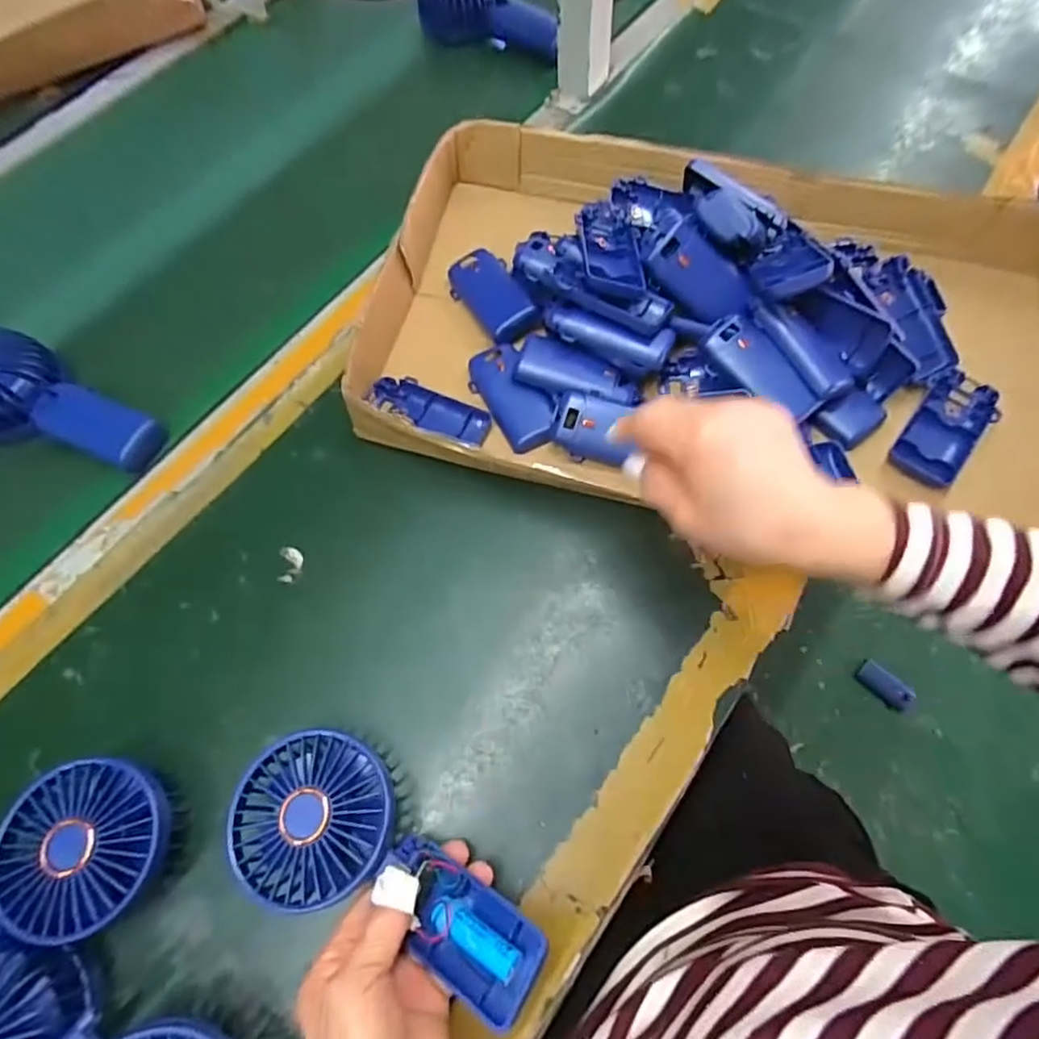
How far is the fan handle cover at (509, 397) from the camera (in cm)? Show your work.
Endpoints: (484, 351), (546, 443)
Actual size ≈ 8.4 cm
Size in pixels = √((546 − 484)² + (443 − 351)²) = 111 px
Focal length ≈ 610 px
Depth = focal length × actual size ÷ size in pixels = 610 × 8.4 ÷ 111 = 46.2 cm
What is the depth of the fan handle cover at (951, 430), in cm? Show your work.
Endpoints: (980, 383), (915, 480)
Actual size ≈ 8.5 cm
Size in pixels = √((980 − 915)² + (480 − 383)²) = 117 px
Depth = focal length × actual size ÷ size in pixels = 610 × 8.5 ÷ 117 = 44.3 cm
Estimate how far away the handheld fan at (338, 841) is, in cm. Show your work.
Endpoints: (237, 785), (546, 956)
Actual size ≈ 18.4 cm
Size in pixels = √((546 − 237)² + (956 − 785)²) = 353 px
Depth = focal length × actual size ÷ size in pixels = 610 × 18.4 ÷ 353 = 31.8 cm
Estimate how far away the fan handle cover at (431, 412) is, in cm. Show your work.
Endpoints: (373, 386), (487, 435)
Actual size ≈ 9.4 cm
Size in pixels = √((487 − 373)² + (435 − 386)²) = 124 px
Depth = focal length × actual size ÷ size in pixels = 610 × 9.4 ÷ 124 = 46.2 cm
